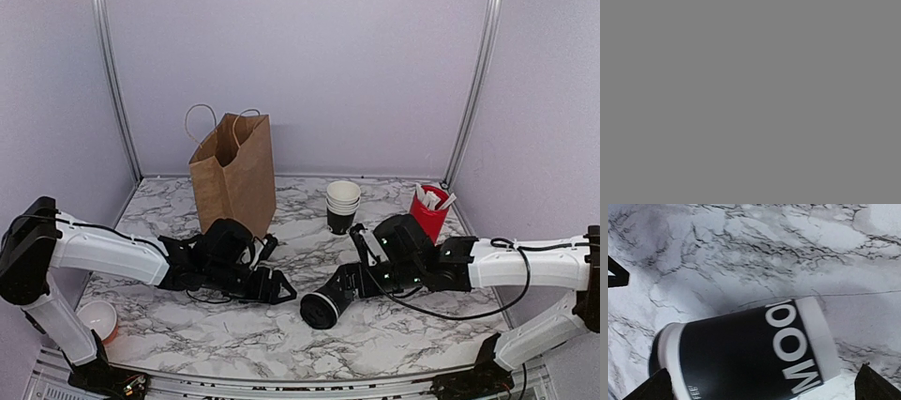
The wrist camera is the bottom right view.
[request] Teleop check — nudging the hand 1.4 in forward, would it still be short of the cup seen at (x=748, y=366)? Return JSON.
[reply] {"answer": false}
